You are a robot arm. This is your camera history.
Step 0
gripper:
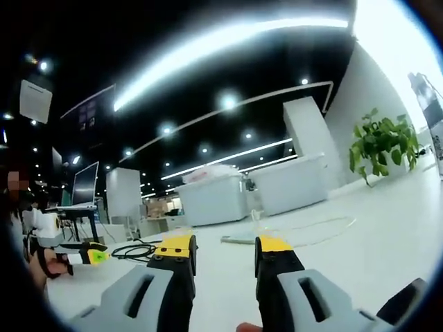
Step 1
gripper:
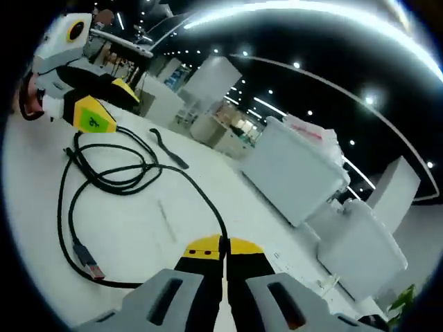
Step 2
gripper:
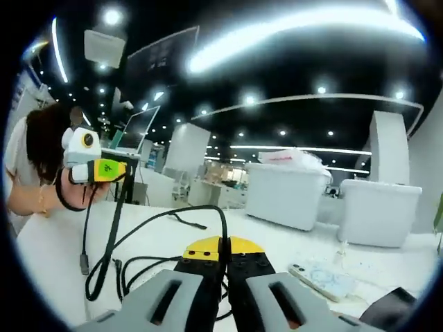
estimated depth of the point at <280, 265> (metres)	0.25
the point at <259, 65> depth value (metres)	2.14
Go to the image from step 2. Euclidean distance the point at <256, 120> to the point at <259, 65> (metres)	2.14
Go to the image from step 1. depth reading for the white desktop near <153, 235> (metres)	0.14
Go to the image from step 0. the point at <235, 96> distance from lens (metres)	2.86
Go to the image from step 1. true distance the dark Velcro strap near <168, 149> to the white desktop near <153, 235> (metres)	0.25
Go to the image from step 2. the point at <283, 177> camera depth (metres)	0.61
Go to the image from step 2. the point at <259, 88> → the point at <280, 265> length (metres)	3.23
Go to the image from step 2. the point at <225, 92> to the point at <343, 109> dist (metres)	2.86
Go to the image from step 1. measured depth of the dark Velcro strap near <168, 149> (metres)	0.35
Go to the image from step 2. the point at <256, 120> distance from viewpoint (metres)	4.21
